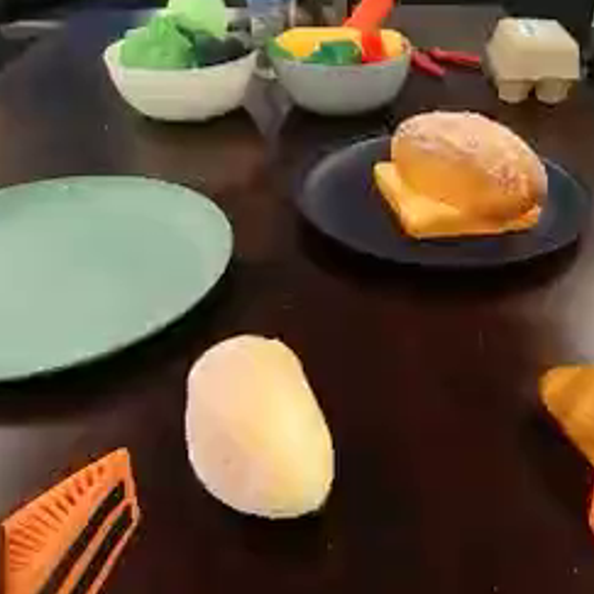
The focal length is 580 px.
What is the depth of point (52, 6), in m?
2.398
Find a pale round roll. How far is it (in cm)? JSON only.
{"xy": [458, 160], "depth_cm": 42.7}
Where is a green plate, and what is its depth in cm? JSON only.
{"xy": [35, 279], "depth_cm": 41.2}
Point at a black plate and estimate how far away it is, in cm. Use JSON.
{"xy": [338, 201], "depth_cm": 49.5}
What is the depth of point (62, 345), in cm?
35.7
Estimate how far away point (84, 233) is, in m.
0.456
